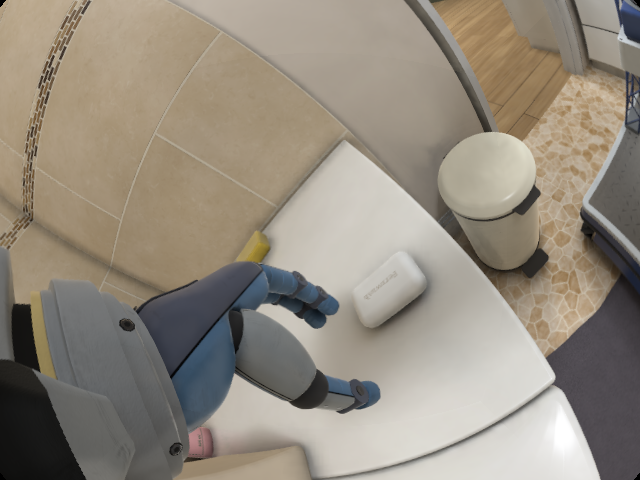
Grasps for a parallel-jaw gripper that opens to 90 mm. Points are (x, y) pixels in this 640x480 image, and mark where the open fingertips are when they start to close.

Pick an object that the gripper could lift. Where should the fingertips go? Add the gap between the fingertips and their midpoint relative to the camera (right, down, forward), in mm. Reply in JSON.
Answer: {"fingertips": [[364, 276], [395, 335]], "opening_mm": 87, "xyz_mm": [64, 69, 248]}

